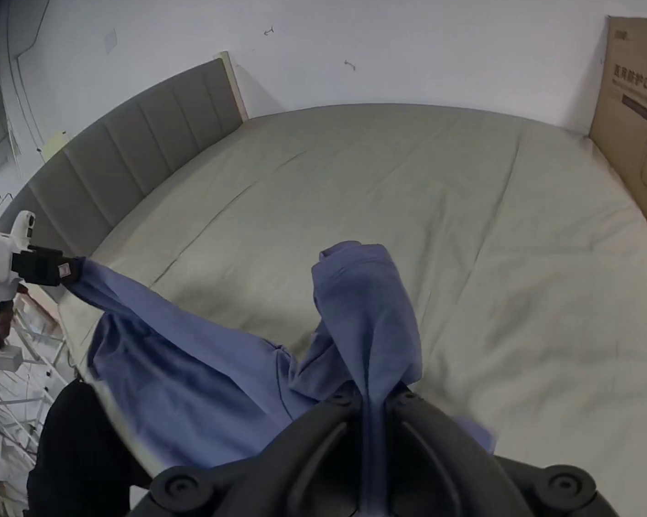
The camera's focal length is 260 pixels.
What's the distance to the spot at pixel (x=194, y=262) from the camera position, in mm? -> 441 mm
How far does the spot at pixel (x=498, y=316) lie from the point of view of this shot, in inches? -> 9.3 in
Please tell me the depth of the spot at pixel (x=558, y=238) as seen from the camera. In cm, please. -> 28.1 cm
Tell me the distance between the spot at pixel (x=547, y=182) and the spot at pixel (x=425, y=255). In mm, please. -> 347 mm
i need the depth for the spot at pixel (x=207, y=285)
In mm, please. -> 391 mm
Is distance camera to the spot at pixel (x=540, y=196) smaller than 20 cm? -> no
